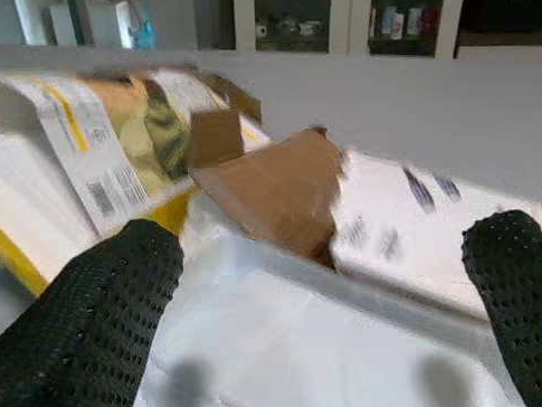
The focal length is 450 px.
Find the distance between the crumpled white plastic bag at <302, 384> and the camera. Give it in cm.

13.1

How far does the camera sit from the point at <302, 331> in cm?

15.0

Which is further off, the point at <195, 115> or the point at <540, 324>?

point at <195, 115>

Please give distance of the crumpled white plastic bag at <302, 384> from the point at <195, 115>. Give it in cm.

13.9

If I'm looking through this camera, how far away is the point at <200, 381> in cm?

13.3

